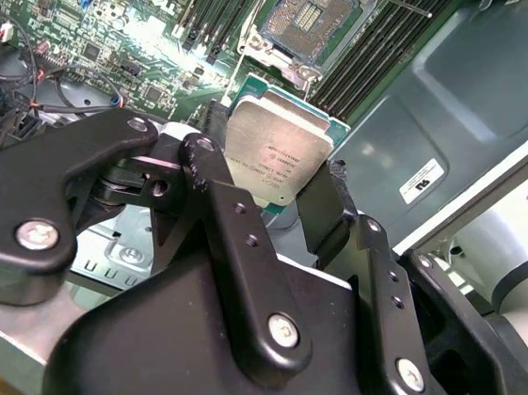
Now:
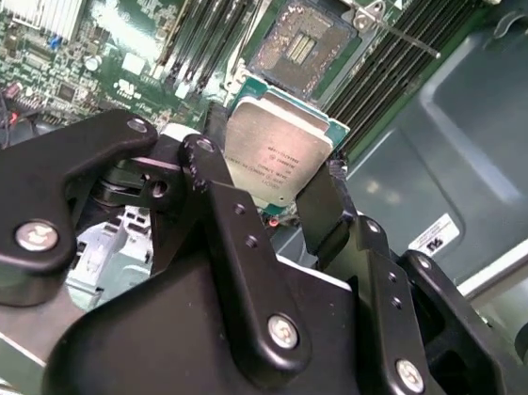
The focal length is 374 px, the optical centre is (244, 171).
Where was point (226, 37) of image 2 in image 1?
[241, 3]
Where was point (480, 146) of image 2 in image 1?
[464, 101]
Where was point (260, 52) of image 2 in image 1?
[271, 18]
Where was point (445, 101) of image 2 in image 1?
[435, 69]
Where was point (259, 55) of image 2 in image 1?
[270, 22]
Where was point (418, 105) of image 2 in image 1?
[411, 73]
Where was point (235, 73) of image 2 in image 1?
[248, 38]
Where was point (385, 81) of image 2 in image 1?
[382, 50]
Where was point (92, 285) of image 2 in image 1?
[110, 230]
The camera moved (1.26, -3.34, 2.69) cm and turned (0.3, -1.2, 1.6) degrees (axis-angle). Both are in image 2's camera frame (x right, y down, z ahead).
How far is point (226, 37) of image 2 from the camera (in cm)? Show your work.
Match in image 1: (241, 3)
Lens distortion: small
Without the rotation = (241, 3) rotated by (-0.3, 1.2, -1.6) degrees = (244, 5)
Shift in y = 5 - 37 = -32 px
Pixels from centre = 5 - 171 = -166 px
Depth = (focal length * move down - pixels from centre * move ahead) / shift = (374 * (-3.34) - (-166) * 2.69) / (-32) = (-1249.16 - (-446.54)) / (-32) = -802.62 / (-32) = 25.1 cm
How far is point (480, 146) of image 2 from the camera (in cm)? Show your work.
Match in image 1: (464, 101)
Lens distortion: small
Without the rotation = (464, 101) rotated by (-0.3, 1.2, -1.6) degrees = (472, 96)
Shift in y = 96 - 146 = -50 px
Pixels from centre = 96 - 171 = -75 px
Depth = (focal length * move down - pixels from centre * move ahead) / shift = (374 * (-3.34) - (-75) * 2.69) / (-50) = (-1249.16 - (-201.75)) / (-50) = -1047.41 / (-50) = 20.9 cm
